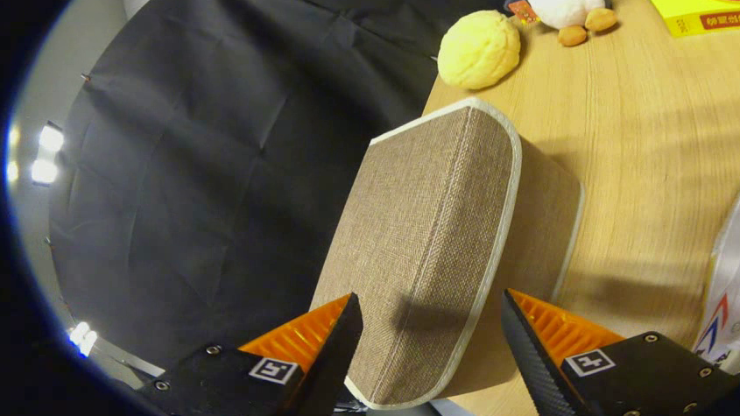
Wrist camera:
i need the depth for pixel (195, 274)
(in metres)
0.846 metres

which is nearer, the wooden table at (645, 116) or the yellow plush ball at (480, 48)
the wooden table

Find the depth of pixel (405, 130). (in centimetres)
25.2 centimetres

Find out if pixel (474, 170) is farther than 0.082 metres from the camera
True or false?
true

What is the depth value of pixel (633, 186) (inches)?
7.3 inches

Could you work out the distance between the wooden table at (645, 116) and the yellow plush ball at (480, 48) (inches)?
10.9 inches

